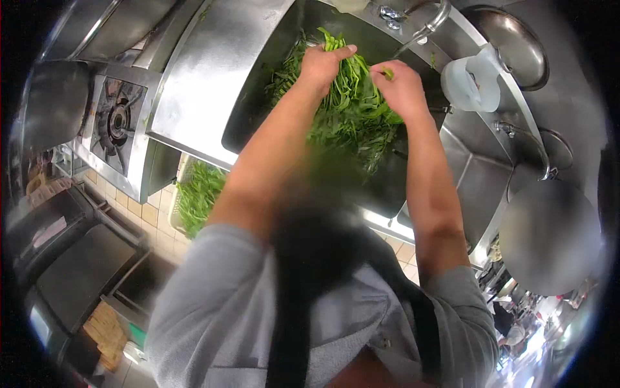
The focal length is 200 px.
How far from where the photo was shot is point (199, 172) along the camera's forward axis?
0.611 meters

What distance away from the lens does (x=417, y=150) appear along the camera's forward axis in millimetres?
290

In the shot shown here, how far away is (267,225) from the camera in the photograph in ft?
0.864

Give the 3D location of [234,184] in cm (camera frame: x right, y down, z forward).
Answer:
(-10.7, -1.5, 27.0)

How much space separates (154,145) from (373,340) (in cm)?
67.8

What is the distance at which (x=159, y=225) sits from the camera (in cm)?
132.3

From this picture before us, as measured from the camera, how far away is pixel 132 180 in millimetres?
432

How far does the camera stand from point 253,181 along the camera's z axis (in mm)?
266

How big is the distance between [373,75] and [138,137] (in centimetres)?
61.9

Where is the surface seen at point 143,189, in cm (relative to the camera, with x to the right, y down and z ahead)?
(-54.6, -1.8, 48.0)

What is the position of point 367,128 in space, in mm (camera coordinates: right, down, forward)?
(212, -246, 692)

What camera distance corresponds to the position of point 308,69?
287mm

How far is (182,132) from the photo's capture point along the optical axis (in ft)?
1.326

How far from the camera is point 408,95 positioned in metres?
0.277
